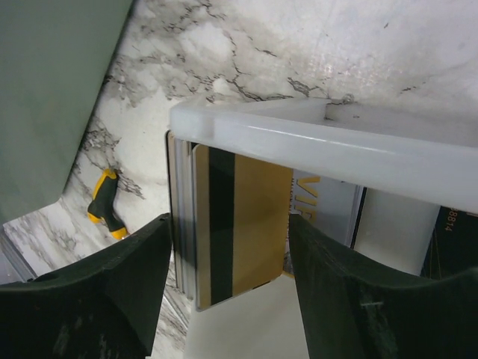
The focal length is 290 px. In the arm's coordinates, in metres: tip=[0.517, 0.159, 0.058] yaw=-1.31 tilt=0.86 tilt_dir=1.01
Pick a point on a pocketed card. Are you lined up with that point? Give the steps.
Pocketed card: at (241, 192)
Spot straight below the gripper: (229, 220)
Offset right in the image ≈ 0.012 m
Offset up in the image ≈ 0.018 m
Image right, in the arm's axes = (cos(yaw), sin(yaw)) = (cos(-1.31), sin(-1.31)) = (0.258, -0.966)
Image up, in the arm's axes = (-sin(yaw), cos(yaw)) = (0.966, 0.258)
Move = offset right × image right + offset up × image up = 0.012 × (0.258, -0.966) + 0.018 × (0.966, 0.258) = (0.020, -0.007) m
New position = tip + move = (0.517, 0.159) + (0.020, -0.007) = (0.537, 0.152) m
Length of the move = √(0.020² + (-0.007)²) = 0.021 m
Lined up (within 0.02 m)? 0.021 ≥ 0.02, so no
